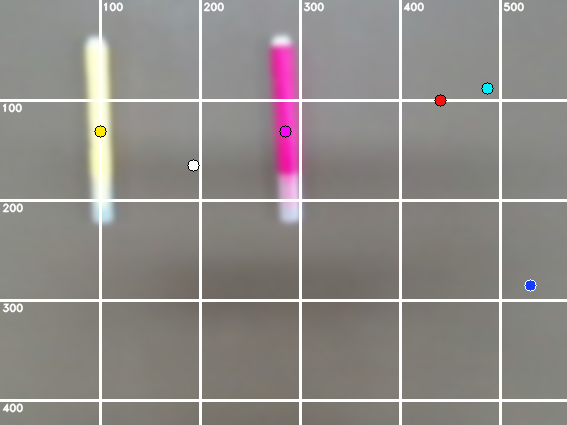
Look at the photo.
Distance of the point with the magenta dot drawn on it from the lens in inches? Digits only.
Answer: 20.5
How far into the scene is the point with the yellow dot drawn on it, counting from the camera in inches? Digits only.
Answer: 20.2
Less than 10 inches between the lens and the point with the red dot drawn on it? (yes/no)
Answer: No
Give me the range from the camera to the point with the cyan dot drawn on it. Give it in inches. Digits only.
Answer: 20.6
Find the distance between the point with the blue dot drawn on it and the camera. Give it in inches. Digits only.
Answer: 21.9
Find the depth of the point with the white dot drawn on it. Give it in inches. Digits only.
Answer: 20.8
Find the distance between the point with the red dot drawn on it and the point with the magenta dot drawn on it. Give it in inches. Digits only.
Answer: 4.5
